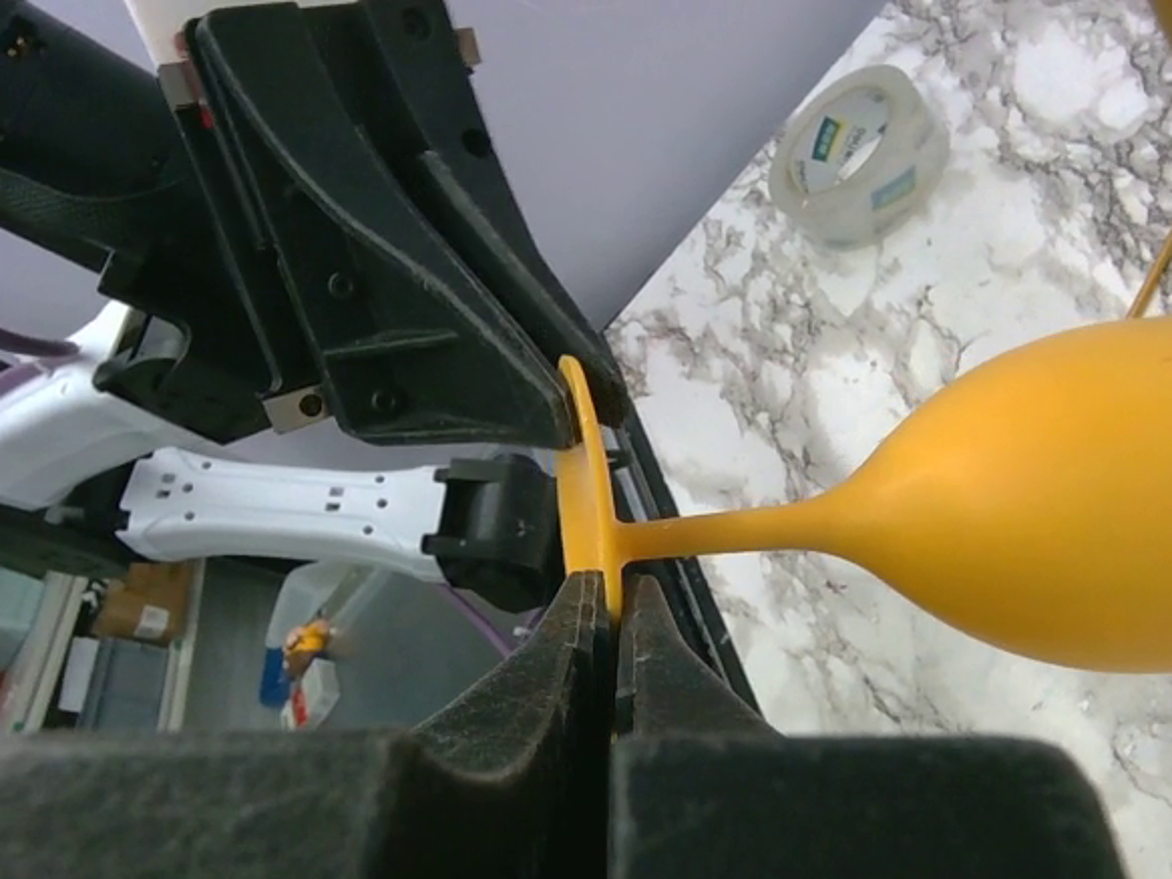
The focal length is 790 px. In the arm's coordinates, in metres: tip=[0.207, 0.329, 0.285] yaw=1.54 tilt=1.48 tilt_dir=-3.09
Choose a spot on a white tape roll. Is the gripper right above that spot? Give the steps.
White tape roll: at (855, 190)
Where the gripper would land: (1113, 795)
Offset right in the image ≈ -0.024 m
Offset up in the image ≈ 0.354 m
Image right, in the arm's axes = (cos(yaw), sin(yaw)) = (cos(1.54), sin(1.54)) = (0.031, 1.000)
Image up, in the arm's axes = (-sin(yaw), cos(yaw)) = (-1.000, 0.031)
Move = offset right * image right + offset up * image up = -0.024 * (0.031, 1.000) + 0.354 * (-1.000, 0.031) = (-0.355, -0.013) m
New position = tip + move = (0.207, 0.329) + (-0.355, -0.013) = (-0.148, 0.316) m
Distance to move = sqrt((-0.355)^2 + (-0.013)^2) = 0.355 m
Lined up (within 0.02 m)? 0.355 >= 0.02, so no
